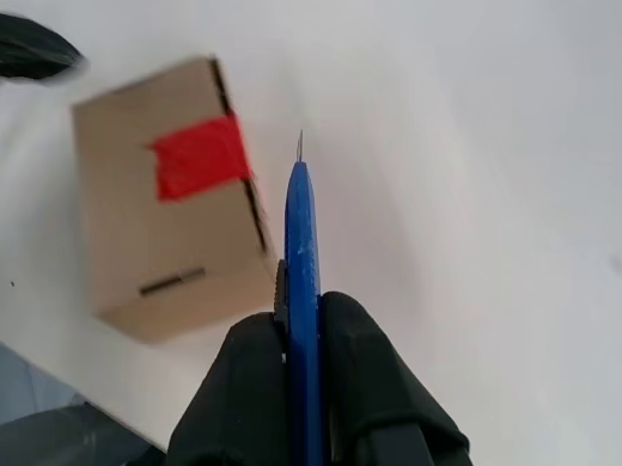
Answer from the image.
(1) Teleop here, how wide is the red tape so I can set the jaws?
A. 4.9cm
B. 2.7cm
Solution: A
